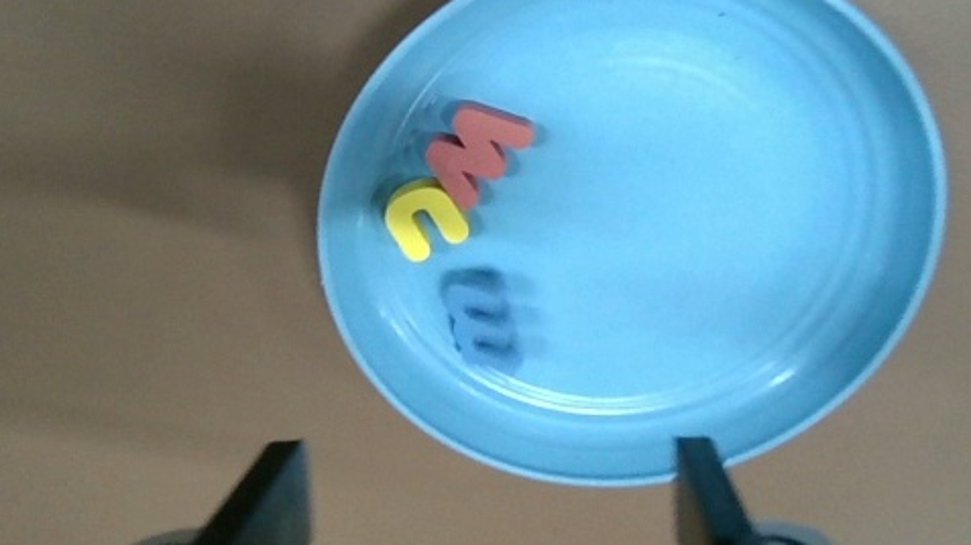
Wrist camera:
Prompt: Align with the blue plate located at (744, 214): left or right?
Response: The answer is right.

Prompt: Would moving the gripper 6.1 in in its pointing direction leave it still before the blue plate? (Y/N)
Response: N.

